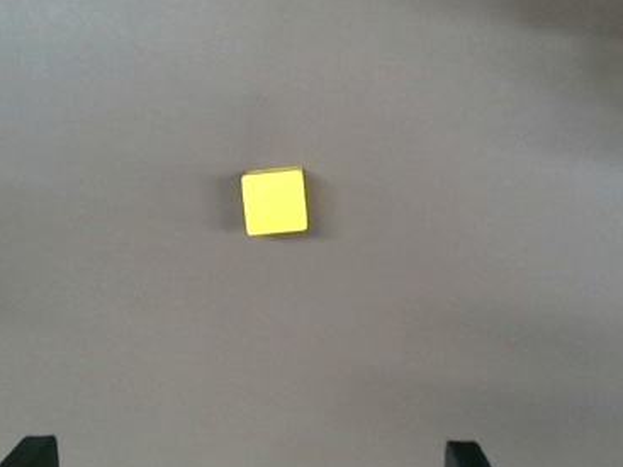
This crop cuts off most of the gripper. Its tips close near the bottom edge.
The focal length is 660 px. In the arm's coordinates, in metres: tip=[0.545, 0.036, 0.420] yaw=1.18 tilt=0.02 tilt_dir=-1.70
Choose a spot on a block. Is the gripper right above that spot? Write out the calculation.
Block: at (275, 208)
Spot straight below the gripper: (296, 226)
Gap right in the picture ≈ -0.015 m
Gap up in the picture ≈ 0.023 m
Picture right, in the arm's axes = (cos(yaw), sin(yaw)) = (cos(1.18), sin(1.18)) = (0.381, 0.925)
Picture up, in the arm's axes = (-sin(yaw), cos(yaw)) = (-0.925, 0.381)
Move = gap right × picture right + gap up × picture up = -0.015 × (0.381, 0.925) + 0.023 × (-0.925, 0.381) = (-0.027, -0.005) m
Target = tip + move = (0.545, 0.036) + (-0.027, -0.005) = (0.518, 0.031) m
Distance to move = √((-0.027)² + (-0.005)²) = 0.027 m
Lined up (within 0.02 m)? 0.027 ≥ 0.02, so no
